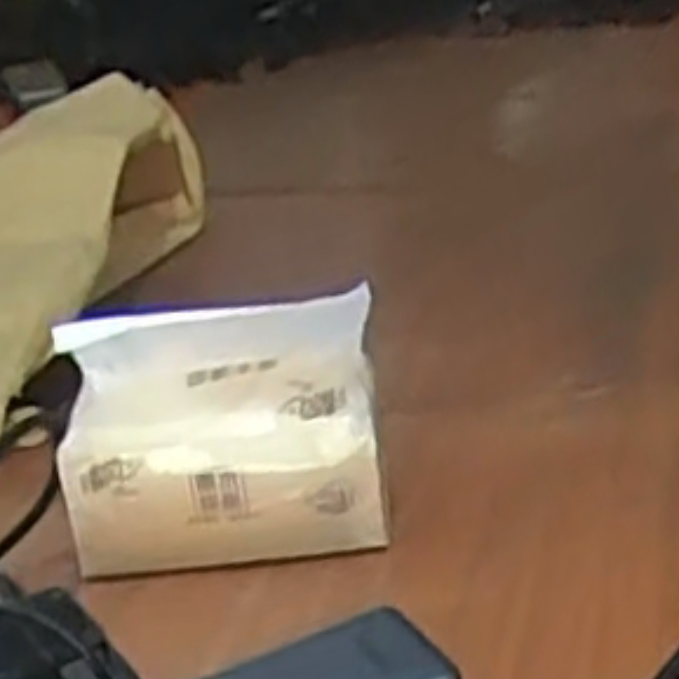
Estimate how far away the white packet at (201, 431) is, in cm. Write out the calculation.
Endpoints: (57, 450), (374, 416)
Real span ~ 13.6 cm
Span in the image = sqrt((374 - 57)**2 + (450 - 416)**2) = 319 px
Focal length ~ 1340 px
Depth = focal length * real span / span in the image = 1340 * 13.6 / 319 = 57.1 cm
